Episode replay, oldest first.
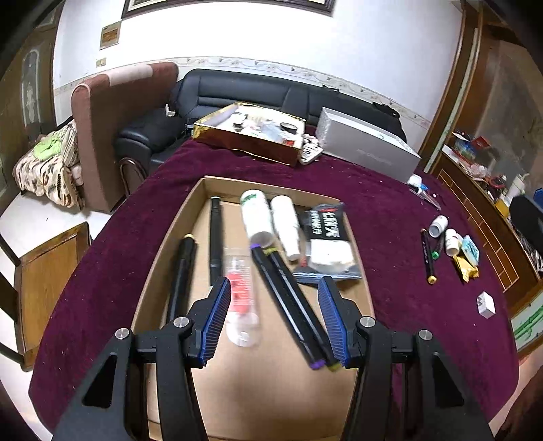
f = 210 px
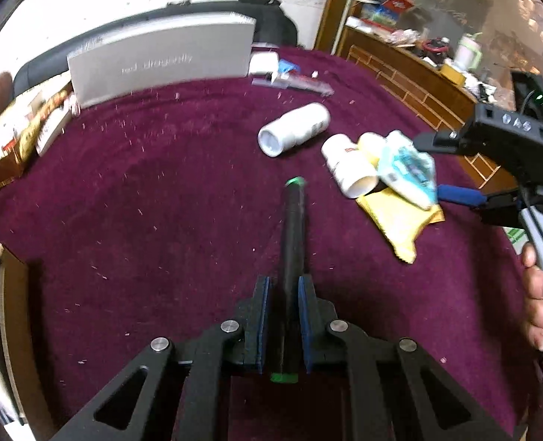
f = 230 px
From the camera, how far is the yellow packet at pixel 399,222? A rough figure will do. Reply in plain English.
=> 16 centimetres or so.
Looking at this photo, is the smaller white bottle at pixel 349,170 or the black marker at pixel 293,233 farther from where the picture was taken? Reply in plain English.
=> The smaller white bottle.
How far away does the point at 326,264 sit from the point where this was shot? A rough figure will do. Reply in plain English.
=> It's roughly 16 centimetres from the lens.
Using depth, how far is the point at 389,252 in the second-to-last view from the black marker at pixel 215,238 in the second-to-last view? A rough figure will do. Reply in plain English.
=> About 26 centimetres, straight-line.
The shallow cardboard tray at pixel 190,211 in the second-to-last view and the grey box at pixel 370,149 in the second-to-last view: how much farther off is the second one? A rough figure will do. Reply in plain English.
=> Around 23 centimetres, I think.
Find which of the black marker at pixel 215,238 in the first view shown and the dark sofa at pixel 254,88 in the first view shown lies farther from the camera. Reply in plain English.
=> The dark sofa is more distant.
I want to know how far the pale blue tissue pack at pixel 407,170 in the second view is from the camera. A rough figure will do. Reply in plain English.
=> 16 centimetres from the camera.
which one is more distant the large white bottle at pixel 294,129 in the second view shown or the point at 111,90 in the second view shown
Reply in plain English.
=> The point at 111,90 in the second view shown is the farther one.
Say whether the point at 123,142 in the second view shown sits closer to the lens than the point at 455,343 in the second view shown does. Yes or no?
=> No
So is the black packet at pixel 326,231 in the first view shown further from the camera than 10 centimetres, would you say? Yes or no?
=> Yes
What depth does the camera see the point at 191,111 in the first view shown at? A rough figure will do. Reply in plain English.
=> Maybe 120 centimetres.
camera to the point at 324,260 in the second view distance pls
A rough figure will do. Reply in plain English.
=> Looks like 16 centimetres.
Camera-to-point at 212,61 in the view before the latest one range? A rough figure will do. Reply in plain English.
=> About 120 centimetres.
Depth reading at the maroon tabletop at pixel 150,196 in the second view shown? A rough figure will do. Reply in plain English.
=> I'd say 17 centimetres.
